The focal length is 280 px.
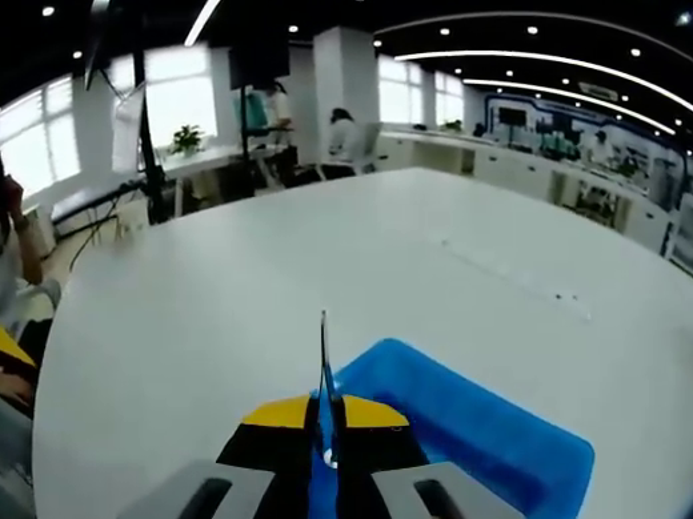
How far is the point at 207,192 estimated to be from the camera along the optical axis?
2.600 m

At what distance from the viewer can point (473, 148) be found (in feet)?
7.626

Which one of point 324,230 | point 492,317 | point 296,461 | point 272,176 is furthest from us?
point 272,176

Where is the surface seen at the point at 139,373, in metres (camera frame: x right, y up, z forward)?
(-0.190, -0.107, 0.194)

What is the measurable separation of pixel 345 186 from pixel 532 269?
53.8 cm

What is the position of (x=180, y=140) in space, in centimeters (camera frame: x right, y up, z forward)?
(-168.6, 125.2, 236.3)

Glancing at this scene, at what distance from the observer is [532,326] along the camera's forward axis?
25.5 centimetres

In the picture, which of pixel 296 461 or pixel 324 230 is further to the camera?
pixel 324 230

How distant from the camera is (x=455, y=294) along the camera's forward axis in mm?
314

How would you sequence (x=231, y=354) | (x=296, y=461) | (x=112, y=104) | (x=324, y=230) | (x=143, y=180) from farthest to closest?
(x=112, y=104)
(x=143, y=180)
(x=324, y=230)
(x=231, y=354)
(x=296, y=461)

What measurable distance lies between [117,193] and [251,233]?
1.155ft

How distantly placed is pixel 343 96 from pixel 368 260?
148.44 inches

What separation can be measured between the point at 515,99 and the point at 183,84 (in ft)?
20.414

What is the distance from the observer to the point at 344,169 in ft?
6.576

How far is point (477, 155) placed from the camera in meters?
2.293

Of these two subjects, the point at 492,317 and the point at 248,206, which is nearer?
the point at 492,317

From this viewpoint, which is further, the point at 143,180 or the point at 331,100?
the point at 331,100

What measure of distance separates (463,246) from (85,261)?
0.712m

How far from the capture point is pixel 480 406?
139 millimetres

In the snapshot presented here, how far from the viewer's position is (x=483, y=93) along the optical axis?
516.2 centimetres

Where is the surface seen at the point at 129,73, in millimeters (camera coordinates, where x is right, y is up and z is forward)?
(-2913, 2631, 2380)

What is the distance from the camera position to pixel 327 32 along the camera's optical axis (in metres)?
3.088

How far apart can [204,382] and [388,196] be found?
1.914 ft
